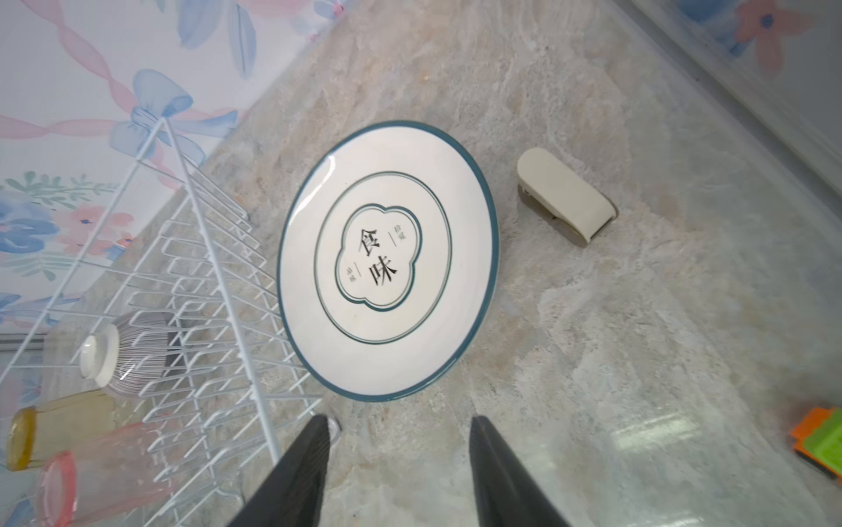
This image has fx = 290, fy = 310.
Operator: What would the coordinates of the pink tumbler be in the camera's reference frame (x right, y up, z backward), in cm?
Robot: -28.0, -18.9, -27.4
